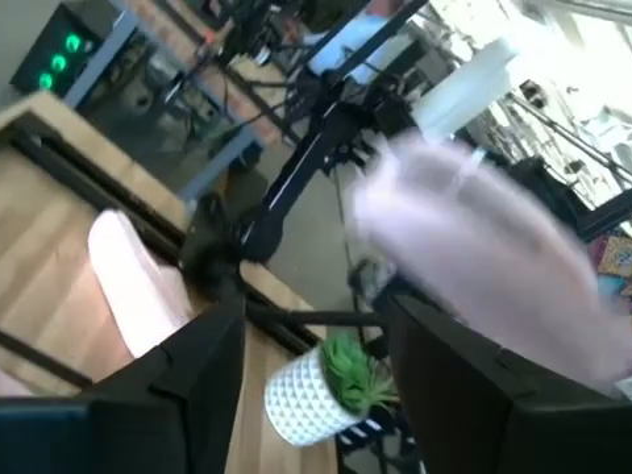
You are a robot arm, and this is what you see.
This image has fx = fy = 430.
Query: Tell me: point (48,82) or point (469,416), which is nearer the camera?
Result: Point (469,416)
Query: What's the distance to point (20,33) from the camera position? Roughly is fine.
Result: About 2.14 m
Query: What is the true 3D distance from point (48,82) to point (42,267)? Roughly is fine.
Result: About 1.73 m
